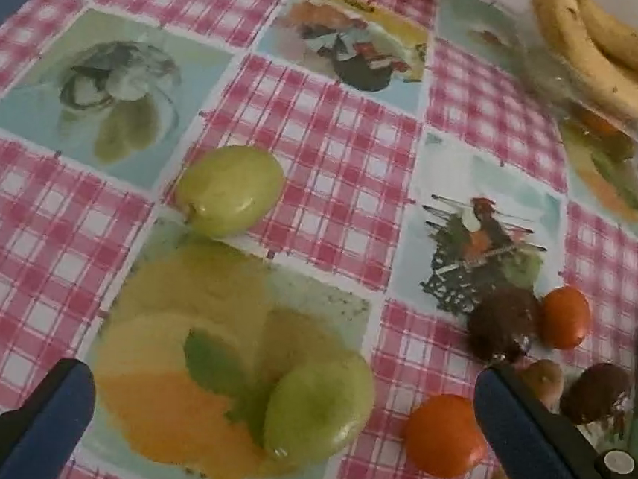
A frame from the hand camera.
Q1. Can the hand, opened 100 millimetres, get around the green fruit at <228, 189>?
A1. yep

